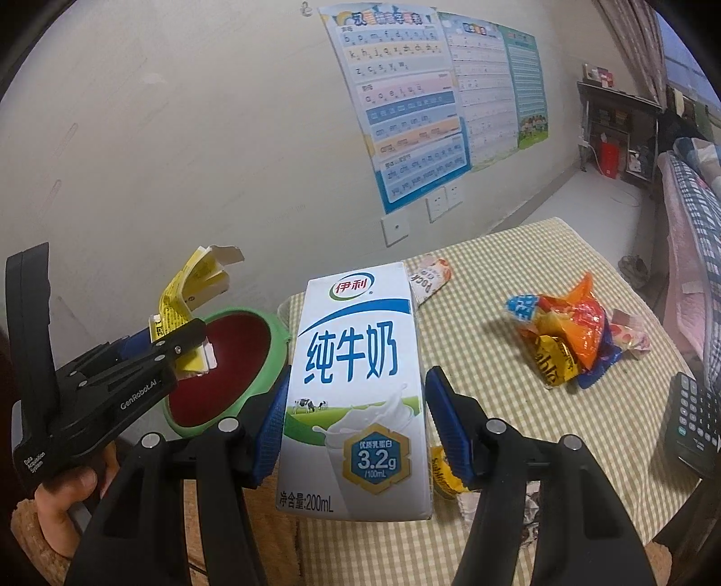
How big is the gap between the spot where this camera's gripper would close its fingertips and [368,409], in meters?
0.041

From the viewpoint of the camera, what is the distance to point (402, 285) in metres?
0.121

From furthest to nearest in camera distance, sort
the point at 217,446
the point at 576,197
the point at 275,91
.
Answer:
the point at 576,197
the point at 275,91
the point at 217,446

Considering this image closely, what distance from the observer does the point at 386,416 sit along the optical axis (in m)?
0.086

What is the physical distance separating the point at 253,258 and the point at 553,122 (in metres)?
1.658

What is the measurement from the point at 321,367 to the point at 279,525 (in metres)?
0.204

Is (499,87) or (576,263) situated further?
(499,87)

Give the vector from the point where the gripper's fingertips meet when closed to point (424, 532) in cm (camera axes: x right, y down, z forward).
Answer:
(5.8, 17.5, 5.9)

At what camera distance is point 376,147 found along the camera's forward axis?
611 millimetres

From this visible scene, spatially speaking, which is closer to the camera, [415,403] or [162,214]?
[415,403]

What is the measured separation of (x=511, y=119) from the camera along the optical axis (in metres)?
0.821

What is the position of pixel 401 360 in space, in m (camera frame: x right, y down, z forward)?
(0.014, 0.020, 0.098)

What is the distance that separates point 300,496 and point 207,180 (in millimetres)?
553

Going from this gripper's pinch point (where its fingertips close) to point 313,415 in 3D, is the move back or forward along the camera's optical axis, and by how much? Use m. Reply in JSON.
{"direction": "back", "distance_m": 0.037}

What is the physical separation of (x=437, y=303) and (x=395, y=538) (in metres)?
0.304

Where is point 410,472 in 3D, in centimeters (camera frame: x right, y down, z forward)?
(1.6, 5.2, 7.4)

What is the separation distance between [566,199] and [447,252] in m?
1.464

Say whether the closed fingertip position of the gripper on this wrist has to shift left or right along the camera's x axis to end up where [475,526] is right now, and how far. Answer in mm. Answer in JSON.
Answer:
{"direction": "right", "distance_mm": 24}

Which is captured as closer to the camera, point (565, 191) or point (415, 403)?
point (415, 403)

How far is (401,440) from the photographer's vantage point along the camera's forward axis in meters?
0.080

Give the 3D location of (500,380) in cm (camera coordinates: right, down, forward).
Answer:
(15.8, 8.6, 27.8)

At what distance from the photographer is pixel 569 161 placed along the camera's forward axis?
1.314 meters

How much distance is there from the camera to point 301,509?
72mm

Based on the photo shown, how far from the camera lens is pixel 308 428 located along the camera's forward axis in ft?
0.294

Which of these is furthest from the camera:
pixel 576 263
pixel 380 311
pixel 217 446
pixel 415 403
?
pixel 576 263

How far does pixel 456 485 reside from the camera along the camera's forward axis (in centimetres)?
18.9

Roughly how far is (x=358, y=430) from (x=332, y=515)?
0.102 ft
